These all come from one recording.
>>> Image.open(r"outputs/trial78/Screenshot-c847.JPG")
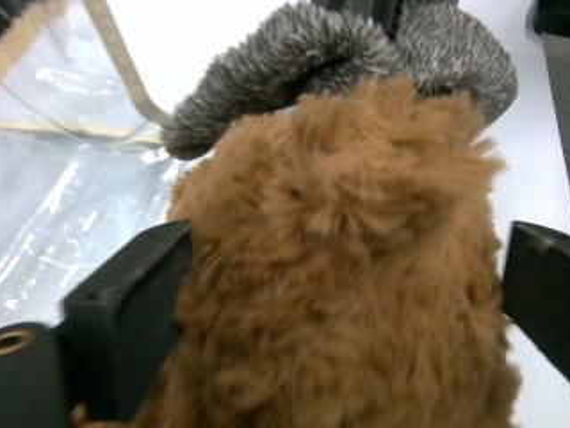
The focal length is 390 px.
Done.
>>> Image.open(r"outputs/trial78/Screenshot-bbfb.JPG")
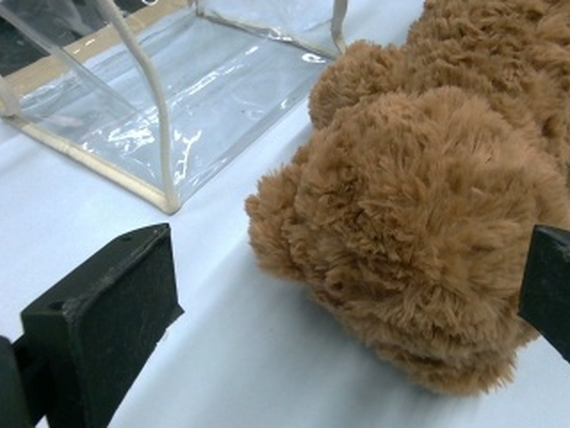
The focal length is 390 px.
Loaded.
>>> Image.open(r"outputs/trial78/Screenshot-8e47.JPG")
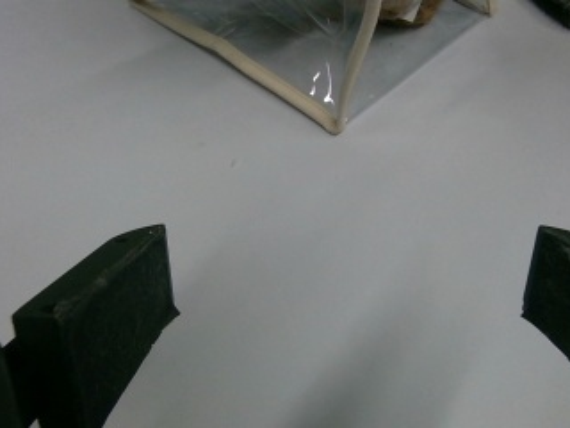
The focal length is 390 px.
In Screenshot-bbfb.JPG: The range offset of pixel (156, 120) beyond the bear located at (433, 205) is 0.22 meters.
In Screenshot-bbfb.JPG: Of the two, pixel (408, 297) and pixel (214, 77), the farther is pixel (214, 77).
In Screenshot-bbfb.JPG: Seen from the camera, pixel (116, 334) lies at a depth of 0.07 meters.
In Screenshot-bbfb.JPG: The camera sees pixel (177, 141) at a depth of 0.33 meters.
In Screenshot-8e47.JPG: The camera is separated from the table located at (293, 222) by 0.21 meters.
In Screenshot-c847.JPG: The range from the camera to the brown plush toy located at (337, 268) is 0.08 meters.
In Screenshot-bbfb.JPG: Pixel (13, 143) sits 0.34 meters from the camera.
